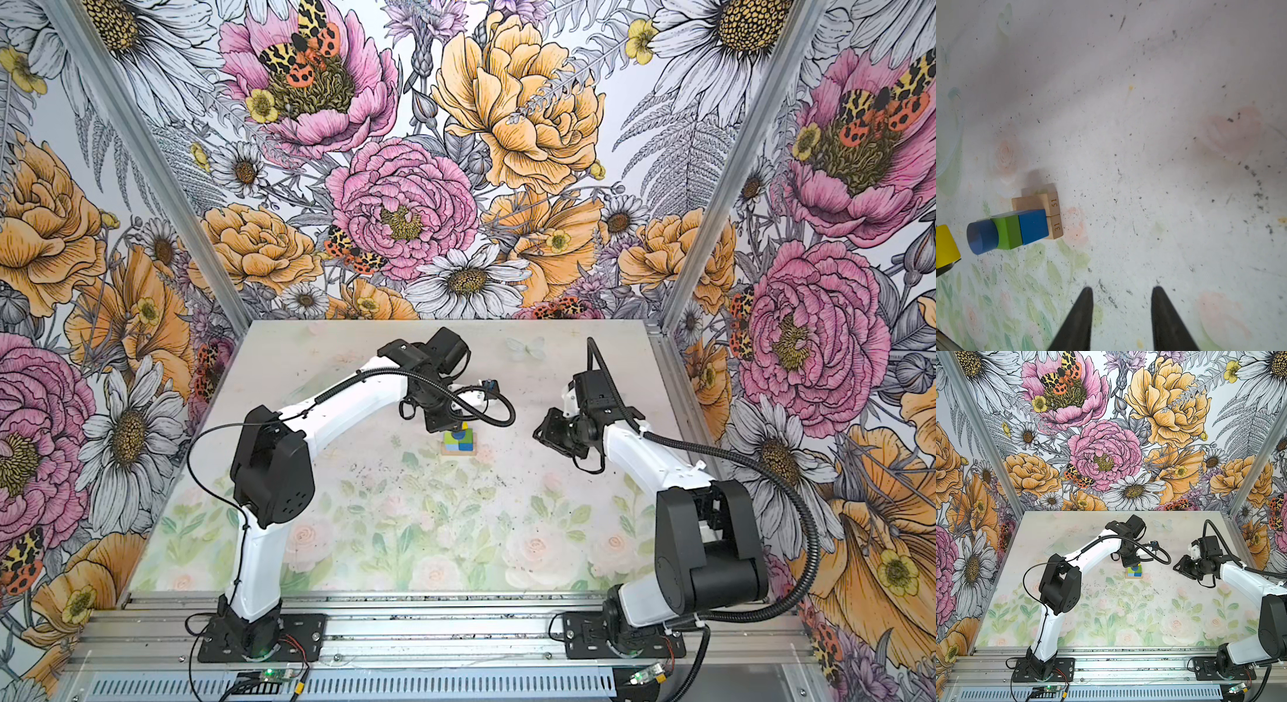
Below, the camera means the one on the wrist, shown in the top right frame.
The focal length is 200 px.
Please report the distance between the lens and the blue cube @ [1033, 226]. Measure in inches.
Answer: 8.3 inches
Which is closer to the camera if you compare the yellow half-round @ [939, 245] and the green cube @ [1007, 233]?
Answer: the yellow half-round
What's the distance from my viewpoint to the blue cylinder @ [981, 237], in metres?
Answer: 0.185 metres
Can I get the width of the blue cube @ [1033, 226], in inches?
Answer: 1.1 inches
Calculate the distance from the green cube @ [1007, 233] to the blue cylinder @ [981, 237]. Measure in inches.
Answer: 0.9 inches
